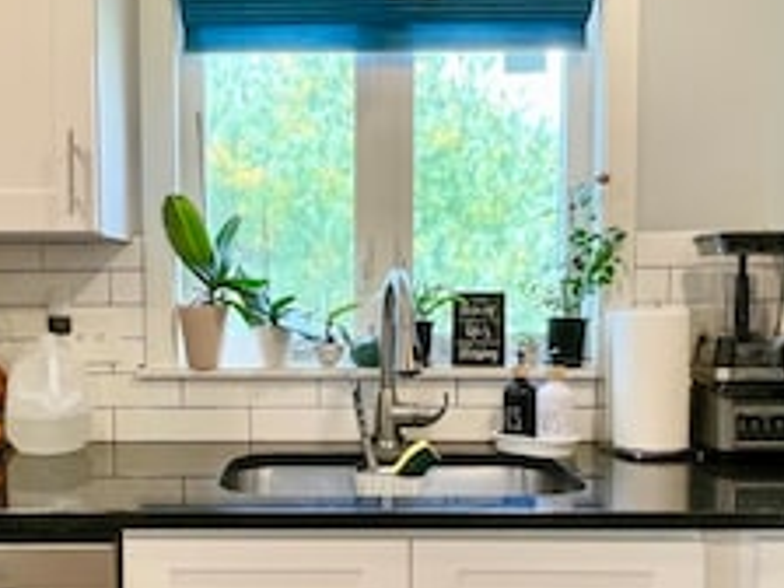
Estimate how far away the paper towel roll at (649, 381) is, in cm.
205.5
